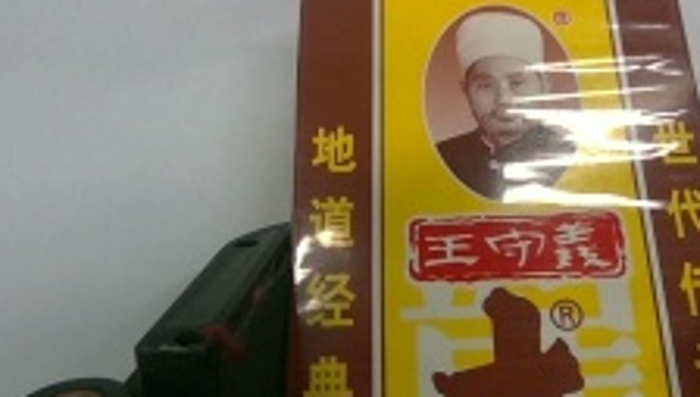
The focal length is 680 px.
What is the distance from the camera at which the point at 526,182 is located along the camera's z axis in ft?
0.273

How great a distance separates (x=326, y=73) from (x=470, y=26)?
0.068 ft

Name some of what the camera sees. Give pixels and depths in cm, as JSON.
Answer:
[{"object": "yellow-and-maroon seasoning box", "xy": [520, 298], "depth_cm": 7.7}]

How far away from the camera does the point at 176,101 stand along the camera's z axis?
0.438ft

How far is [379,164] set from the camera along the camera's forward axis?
8.7cm

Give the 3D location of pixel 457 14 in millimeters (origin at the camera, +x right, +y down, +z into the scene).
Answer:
(15, -25, 94)

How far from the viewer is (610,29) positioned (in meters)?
0.090

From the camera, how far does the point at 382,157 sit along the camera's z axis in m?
0.087

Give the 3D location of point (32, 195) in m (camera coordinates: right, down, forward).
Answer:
(-0.054, 0.000, 0.127)

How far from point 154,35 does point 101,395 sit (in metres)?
0.091

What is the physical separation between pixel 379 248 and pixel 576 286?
24 mm

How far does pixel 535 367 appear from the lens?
0.241ft

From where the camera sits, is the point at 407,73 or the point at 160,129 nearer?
the point at 407,73

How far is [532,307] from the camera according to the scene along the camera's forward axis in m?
0.077

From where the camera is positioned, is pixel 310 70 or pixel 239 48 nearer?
pixel 310 70

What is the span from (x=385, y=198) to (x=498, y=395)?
0.090 feet

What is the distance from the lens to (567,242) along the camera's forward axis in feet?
0.261
